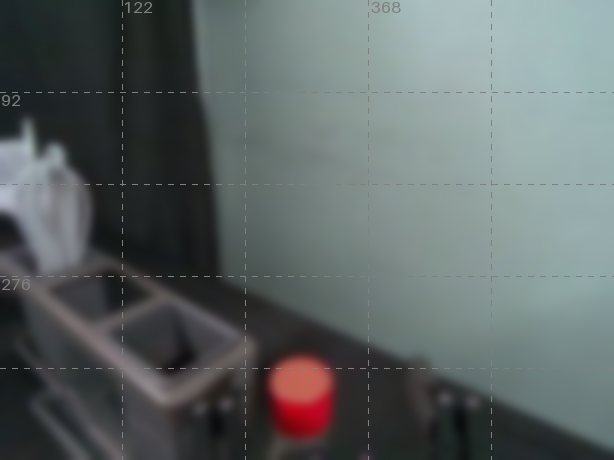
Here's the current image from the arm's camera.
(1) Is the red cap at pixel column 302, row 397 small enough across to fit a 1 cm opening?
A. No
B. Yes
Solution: A
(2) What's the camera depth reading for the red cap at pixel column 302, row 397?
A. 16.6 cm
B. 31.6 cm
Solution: A
